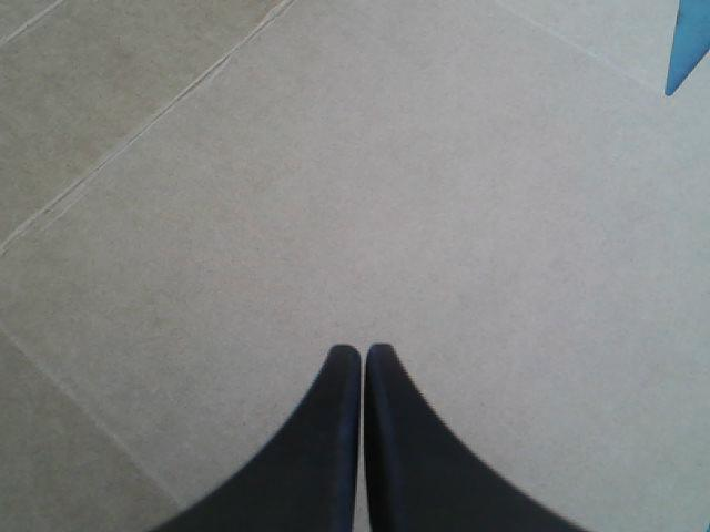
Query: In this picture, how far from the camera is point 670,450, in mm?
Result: Depth: 216 mm.
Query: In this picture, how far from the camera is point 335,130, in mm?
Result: Depth: 267 mm.
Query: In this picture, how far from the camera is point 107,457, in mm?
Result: Depth: 207 mm.
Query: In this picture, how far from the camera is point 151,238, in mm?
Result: Depth: 242 mm.
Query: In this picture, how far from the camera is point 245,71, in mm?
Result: Depth: 279 mm.
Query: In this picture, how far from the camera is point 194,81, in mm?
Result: Depth: 275 mm.
